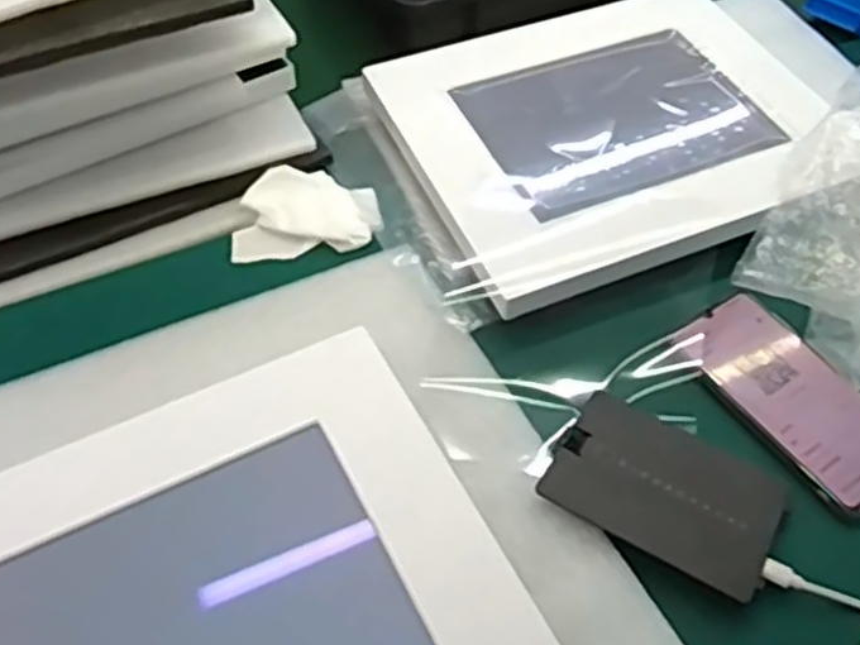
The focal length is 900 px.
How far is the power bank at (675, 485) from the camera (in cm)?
48.0
